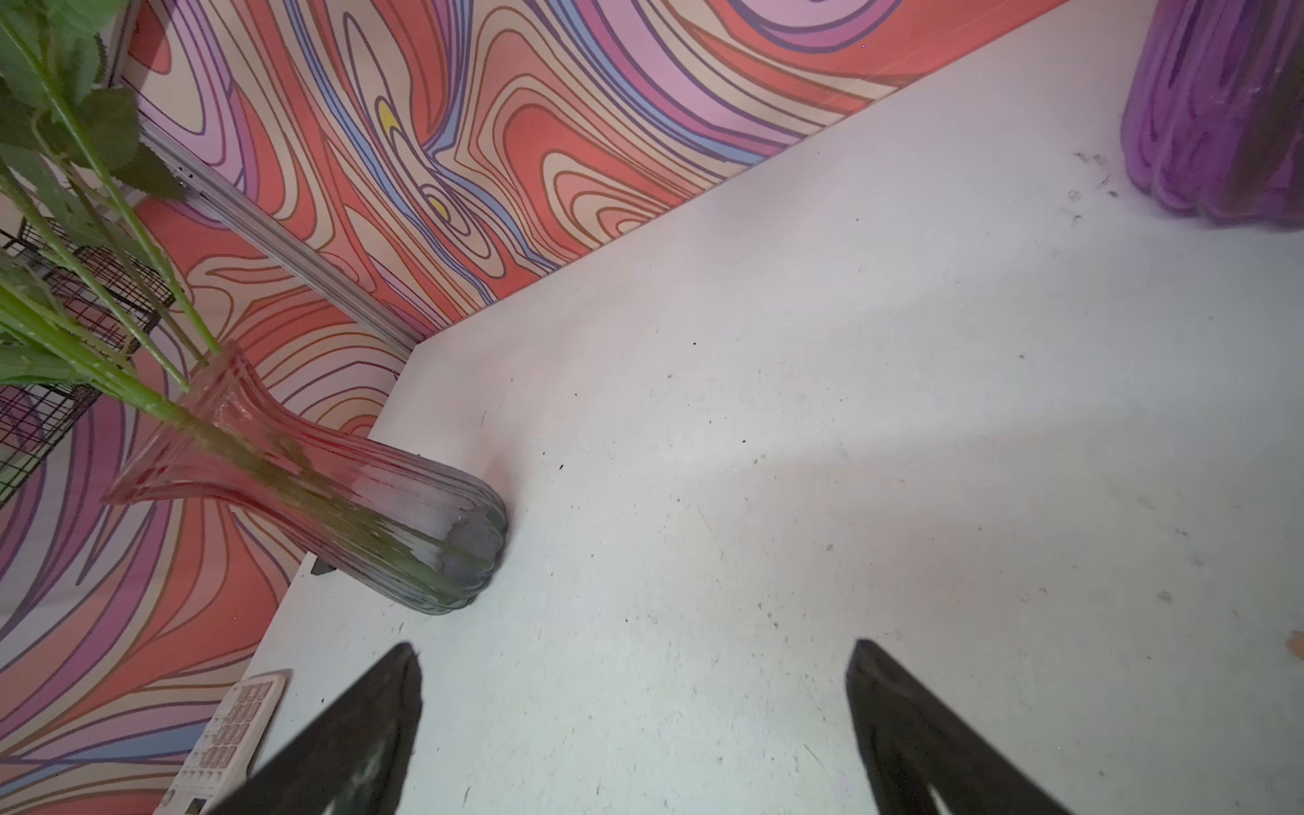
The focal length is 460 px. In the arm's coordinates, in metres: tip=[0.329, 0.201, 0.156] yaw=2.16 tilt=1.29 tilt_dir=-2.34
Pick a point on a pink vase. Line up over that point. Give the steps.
Pink vase: at (396, 516)
Where the gripper would land: (831, 756)
Error right in the picture ≈ -0.223 m
Error up in the picture ≈ 0.134 m
Picture right, in the arm's axes = (cos(yaw), sin(yaw)) = (cos(2.16), sin(2.16)) = (-0.556, 0.831)
Picture up, in the arm's axes = (-sin(yaw), cos(yaw)) = (-0.831, -0.556)
Move = error right × picture right + error up × picture up = -0.223 × (-0.556, 0.831) + 0.134 × (-0.831, -0.556) = (0.013, -0.260) m
Goal = tip + move = (0.329, 0.201) + (0.013, -0.260) = (0.342, -0.059) m
Distance to move = √(0.013² + (-0.260)²) = 0.260 m
Lined up before the move (within 0.02 m)? 0.260 ≥ 0.02, so no
